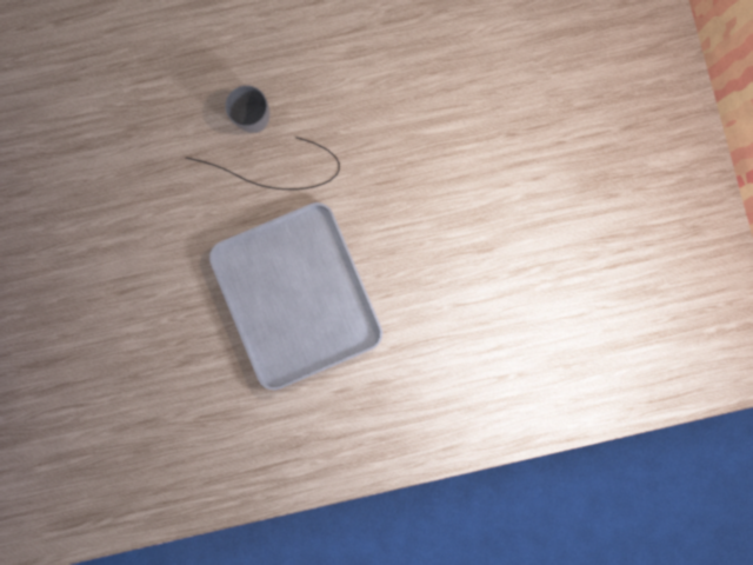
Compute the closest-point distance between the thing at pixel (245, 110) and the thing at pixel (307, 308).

Approx. 17 centimetres.

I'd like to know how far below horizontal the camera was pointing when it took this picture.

Approx. 86 degrees.

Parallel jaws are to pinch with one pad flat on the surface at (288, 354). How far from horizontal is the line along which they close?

Approx. 90 degrees.

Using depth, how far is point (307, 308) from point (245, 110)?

Approx. 42 centimetres.

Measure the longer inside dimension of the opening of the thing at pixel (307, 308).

Approx. 30 centimetres.

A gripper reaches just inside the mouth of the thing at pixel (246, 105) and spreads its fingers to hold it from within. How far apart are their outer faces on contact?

Approx. 8 centimetres.

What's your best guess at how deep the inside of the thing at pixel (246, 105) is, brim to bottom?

Approx. 6 centimetres.

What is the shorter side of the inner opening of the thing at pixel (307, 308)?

Approx. 25 centimetres.

